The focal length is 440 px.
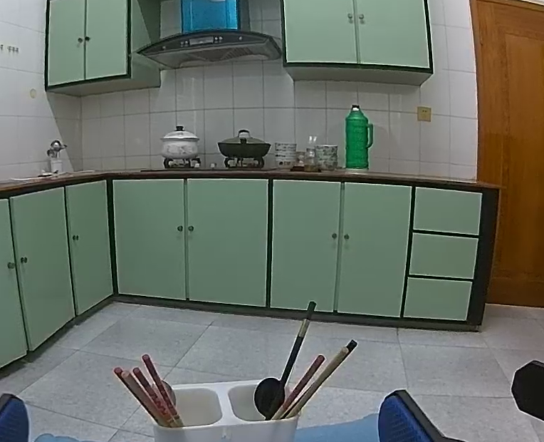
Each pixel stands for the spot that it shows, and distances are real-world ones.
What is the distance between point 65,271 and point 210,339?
0.799 m

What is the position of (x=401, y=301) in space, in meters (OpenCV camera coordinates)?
(0.689, 0.407, 2.204)

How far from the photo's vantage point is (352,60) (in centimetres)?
216.2

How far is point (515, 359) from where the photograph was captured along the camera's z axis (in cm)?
182.4

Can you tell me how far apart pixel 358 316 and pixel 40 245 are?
5.361 ft

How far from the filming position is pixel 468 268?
2105 mm

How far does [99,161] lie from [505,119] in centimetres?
279.2

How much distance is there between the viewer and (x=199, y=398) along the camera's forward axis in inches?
17.06

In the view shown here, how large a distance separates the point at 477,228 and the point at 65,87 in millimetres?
2581

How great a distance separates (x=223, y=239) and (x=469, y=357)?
141.1 cm

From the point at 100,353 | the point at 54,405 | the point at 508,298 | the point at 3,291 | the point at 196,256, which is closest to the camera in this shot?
the point at 54,405

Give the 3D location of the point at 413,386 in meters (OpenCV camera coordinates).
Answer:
(0.596, 0.648, 1.626)

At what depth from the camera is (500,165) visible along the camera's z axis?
8.237 ft

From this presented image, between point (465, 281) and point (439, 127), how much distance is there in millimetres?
981

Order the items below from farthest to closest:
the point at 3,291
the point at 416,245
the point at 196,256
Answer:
the point at 196,256, the point at 416,245, the point at 3,291

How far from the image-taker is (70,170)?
2.735 meters

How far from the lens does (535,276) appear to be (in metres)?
2.558

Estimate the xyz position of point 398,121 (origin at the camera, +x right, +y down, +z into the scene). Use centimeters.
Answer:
(79.4, -62.1, 259.1)

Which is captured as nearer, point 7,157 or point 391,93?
point 7,157

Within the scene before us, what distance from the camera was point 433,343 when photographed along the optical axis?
2.023 m

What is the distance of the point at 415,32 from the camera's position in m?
2.076

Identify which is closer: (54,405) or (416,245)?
(54,405)
